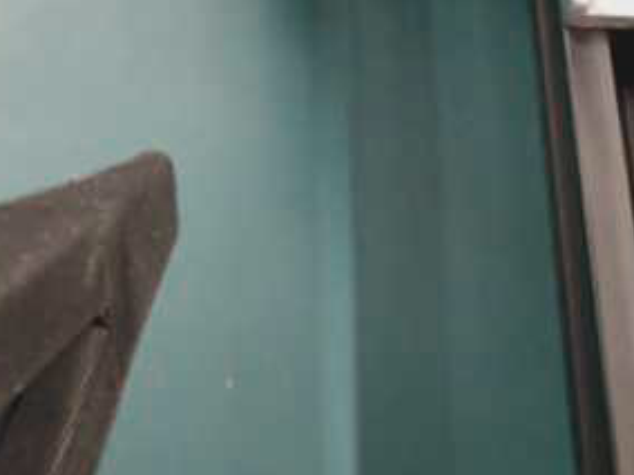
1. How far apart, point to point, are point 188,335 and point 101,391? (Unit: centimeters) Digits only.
7.1
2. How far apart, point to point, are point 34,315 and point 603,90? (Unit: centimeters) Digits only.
10.5
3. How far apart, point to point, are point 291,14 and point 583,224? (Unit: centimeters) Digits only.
7.9
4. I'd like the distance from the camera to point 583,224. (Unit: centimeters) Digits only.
19.0
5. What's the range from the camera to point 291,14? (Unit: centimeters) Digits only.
24.7
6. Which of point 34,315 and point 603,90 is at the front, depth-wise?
point 34,315
